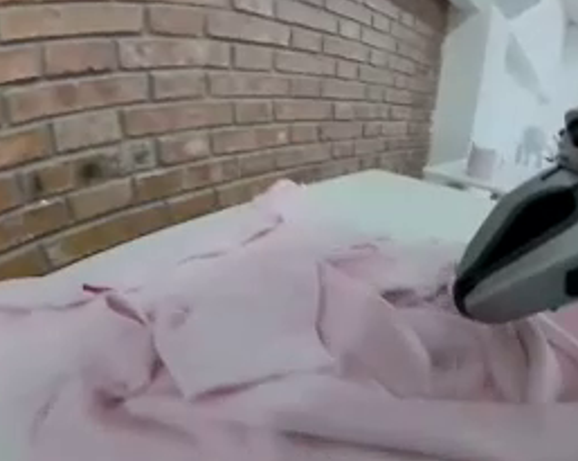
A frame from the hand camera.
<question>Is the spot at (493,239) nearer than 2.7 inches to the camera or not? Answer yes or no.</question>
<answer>No</answer>
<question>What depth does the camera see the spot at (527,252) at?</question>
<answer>Around 12.8 centimetres</answer>
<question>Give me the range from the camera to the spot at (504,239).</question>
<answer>Around 15.2 centimetres</answer>
